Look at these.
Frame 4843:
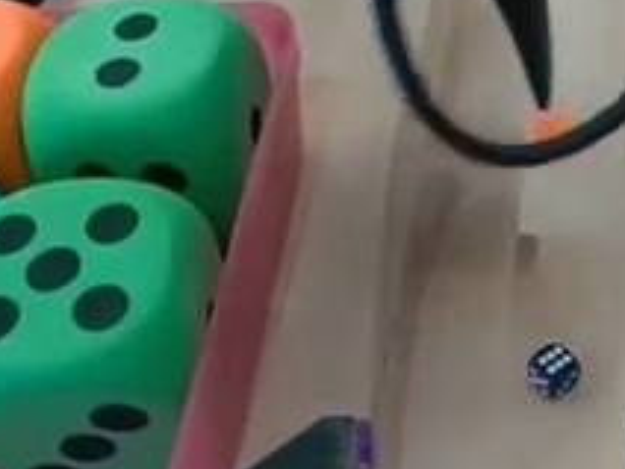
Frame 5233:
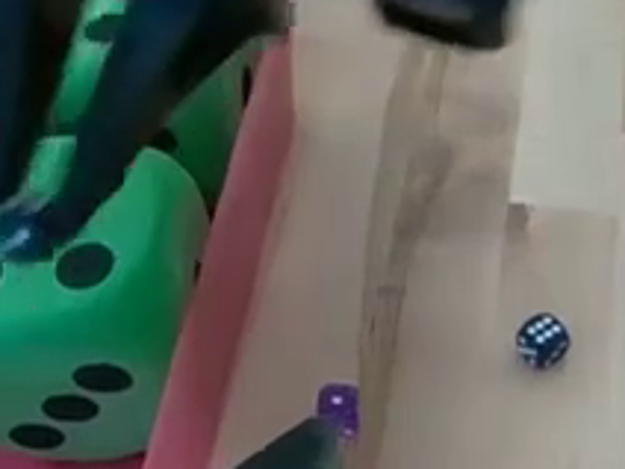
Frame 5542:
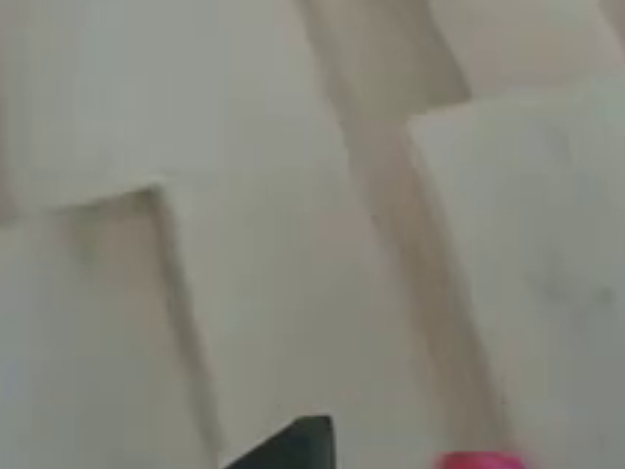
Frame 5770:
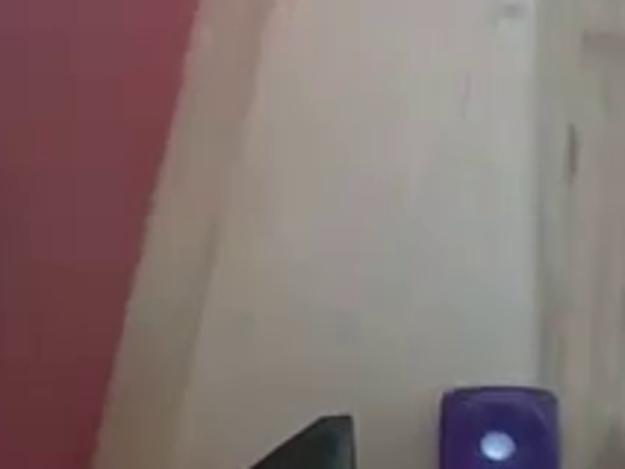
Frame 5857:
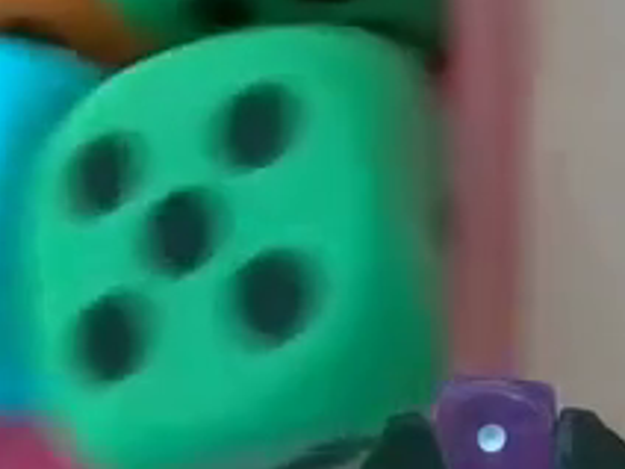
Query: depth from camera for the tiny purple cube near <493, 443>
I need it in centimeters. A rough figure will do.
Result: 10
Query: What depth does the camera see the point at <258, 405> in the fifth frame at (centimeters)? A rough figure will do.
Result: 16
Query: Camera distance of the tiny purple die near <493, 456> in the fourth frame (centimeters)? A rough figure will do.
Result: 10
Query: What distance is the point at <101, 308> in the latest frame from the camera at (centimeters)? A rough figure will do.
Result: 18
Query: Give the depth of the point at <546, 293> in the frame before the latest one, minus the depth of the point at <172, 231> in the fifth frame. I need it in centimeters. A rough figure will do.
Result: -6
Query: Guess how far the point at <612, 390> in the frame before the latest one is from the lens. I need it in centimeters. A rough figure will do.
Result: 11
